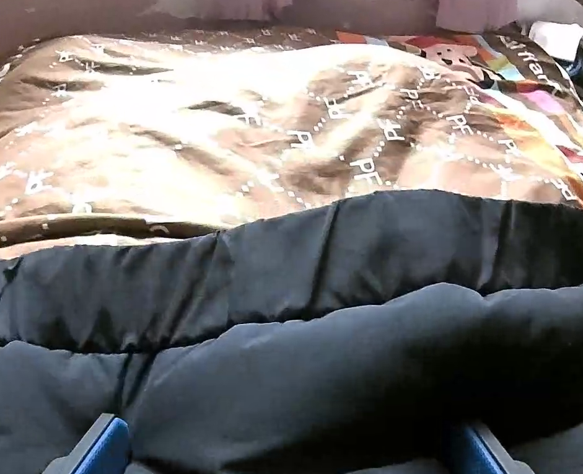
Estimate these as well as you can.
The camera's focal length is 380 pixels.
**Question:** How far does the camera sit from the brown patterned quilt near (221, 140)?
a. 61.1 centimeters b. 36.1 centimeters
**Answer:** b

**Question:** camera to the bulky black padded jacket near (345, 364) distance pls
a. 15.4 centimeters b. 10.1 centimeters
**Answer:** b

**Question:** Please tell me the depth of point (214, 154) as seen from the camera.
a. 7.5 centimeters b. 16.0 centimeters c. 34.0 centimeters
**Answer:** c

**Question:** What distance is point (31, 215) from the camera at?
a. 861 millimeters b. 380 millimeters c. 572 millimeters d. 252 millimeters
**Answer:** d

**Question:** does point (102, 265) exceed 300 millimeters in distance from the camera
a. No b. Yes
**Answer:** a

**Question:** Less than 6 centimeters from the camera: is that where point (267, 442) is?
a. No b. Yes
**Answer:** a

